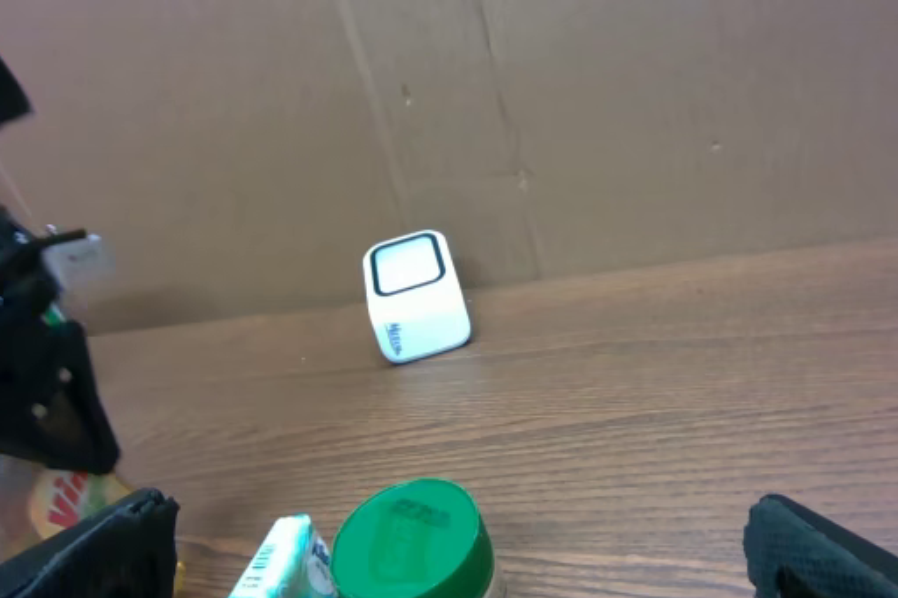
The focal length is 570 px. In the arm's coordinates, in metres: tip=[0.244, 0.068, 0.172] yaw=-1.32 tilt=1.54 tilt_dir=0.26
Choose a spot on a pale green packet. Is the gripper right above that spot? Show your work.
Pale green packet: at (283, 595)
Spot straight below the gripper: below the picture
Gap right in the picture ~ -0.133 m
Gap up in the picture ~ 0.116 m
Picture right, in the arm's axes = (cos(yaw), sin(yaw)) = (cos(-1.32), sin(-1.32)) = (0.248, -0.969)
Picture up, in the arm's axes = (-sin(yaw), cos(yaw)) = (0.969, 0.248)
Move = gap right * picture right + gap up * picture up = -0.133 * (0.248, -0.969) + 0.116 * (0.969, 0.248) = (0.079, 0.158) m
Goal = tip + move = (0.244, 0.068) + (0.079, 0.158) = (0.323, 0.226) m
Distance to move = sqrt(0.079**2 + 0.158**2) = 0.177 m
Lined up (within 0.02 m)? 0.177 >= 0.02, so no
